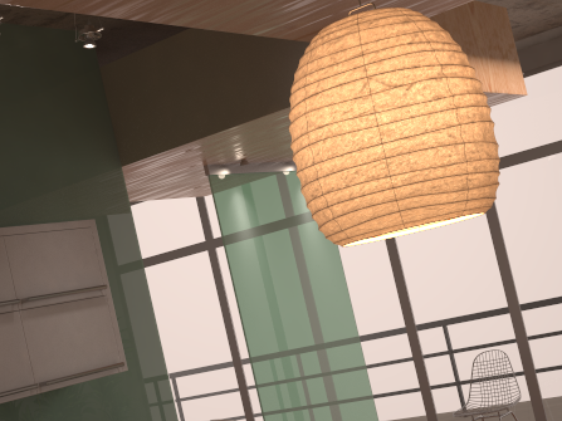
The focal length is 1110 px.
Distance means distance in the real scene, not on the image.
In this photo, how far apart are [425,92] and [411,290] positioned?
26.7ft

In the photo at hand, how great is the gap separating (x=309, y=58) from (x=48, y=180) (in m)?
3.67

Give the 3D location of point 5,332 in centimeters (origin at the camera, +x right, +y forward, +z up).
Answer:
(-118, 471, -52)

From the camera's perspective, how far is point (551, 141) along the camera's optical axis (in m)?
9.36

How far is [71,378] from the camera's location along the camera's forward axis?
4890mm

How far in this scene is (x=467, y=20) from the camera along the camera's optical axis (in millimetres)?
6570

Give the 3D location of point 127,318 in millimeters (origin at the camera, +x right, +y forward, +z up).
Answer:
(-824, 5907, -580)

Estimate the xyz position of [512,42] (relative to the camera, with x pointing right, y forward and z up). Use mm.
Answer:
(1453, 7092, 1057)

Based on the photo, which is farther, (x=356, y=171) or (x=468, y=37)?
(x=468, y=37)

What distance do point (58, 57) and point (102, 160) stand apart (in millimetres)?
598

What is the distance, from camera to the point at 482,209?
7.21 feet

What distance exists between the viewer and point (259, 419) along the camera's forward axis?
11.2 m

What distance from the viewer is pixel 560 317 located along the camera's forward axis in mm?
9397

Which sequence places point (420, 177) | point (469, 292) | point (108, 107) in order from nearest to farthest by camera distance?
point (420, 177) → point (108, 107) → point (469, 292)

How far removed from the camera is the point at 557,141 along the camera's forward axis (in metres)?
9.32

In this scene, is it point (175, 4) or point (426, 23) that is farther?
point (175, 4)

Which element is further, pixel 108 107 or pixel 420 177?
pixel 108 107

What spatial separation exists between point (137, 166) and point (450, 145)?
170 inches

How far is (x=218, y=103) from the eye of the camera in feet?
18.9

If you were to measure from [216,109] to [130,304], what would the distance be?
115 centimetres

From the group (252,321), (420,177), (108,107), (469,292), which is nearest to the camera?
(420,177)

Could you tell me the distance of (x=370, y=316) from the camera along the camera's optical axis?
34.1 feet

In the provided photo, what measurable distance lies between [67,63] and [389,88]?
416 cm
